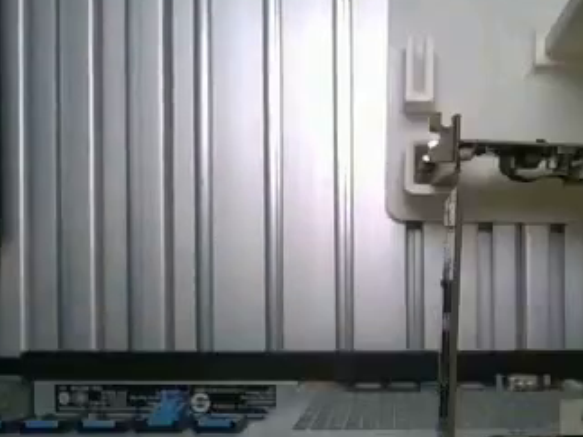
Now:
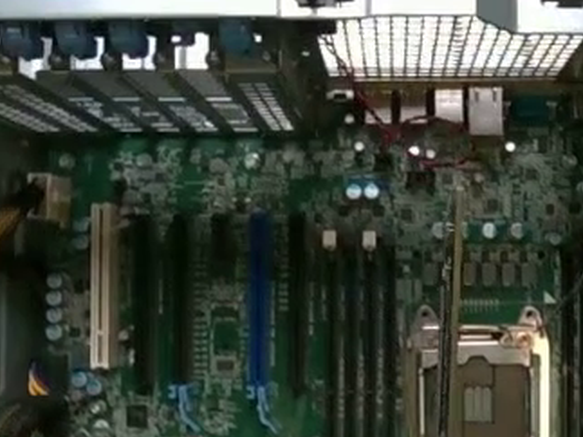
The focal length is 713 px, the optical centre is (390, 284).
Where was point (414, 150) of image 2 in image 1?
out of view
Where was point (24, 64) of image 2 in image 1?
out of view
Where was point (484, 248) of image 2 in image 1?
out of view
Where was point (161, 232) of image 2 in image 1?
out of view
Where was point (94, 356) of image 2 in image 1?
out of view
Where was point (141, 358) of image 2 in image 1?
out of view
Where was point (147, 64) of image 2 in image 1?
out of view
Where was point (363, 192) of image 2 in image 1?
out of view
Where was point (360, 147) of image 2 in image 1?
out of view
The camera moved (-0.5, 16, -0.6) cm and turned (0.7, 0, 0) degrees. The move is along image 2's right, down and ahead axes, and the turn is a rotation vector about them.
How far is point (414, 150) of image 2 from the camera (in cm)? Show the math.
Match in image 1: out of view, so can't triangulate
Depth by eye ~ 37.4 cm
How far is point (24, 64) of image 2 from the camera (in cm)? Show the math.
Match in image 1: out of view, so can't triangulate
Depth by eye ~ 27.7 cm
